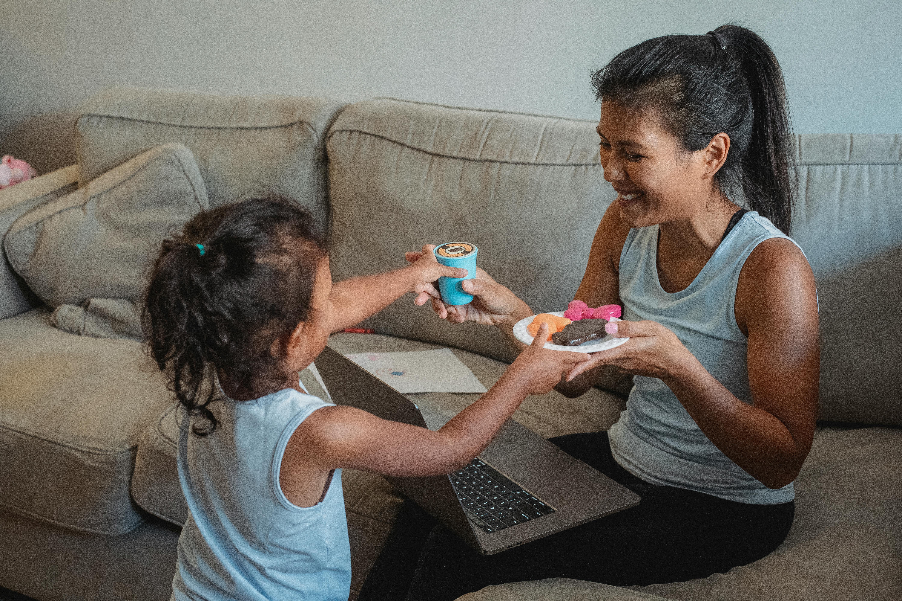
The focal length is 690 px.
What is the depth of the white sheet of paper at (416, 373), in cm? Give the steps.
Edge pixels: (345, 355), (487, 390)
Actual span ≈ 36.8 cm
Span in the image = √((487 − 345)² + (390 − 355)²) = 146 px
Distance from the camera = focal length × actual span ÷ span in the image = 690 × 36.8 ÷ 146 = 173.9 cm
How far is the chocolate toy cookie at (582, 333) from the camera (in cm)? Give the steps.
Edge pixels: (551, 339), (607, 322)
Actual span ≈ 8.5 cm
Span in the image = √((607 − 551)² + (339 − 322)²) = 59 px
Distance from the camera = focal length × actual span ÷ span in the image = 690 × 8.5 ÷ 59 = 99.4 cm
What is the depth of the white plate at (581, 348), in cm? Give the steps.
Edge pixels: (518, 321), (621, 344)
Actual span ≈ 14.9 cm
Span in the image = √((621 − 518)² + (344 − 321)²) = 106 px
Distance from the camera = focal length × actual span ÷ span in the image = 690 × 14.9 ÷ 106 = 97.0 cm
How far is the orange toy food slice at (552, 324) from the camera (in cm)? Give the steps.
Edge pixels: (528, 324), (569, 324)
Actual span ≈ 6.3 cm
Span in the image = 569 − 528 = 41 px
Distance from the camera = focal length × actual span ÷ span in the image = 690 × 6.3 ÷ 41 = 106.0 cm
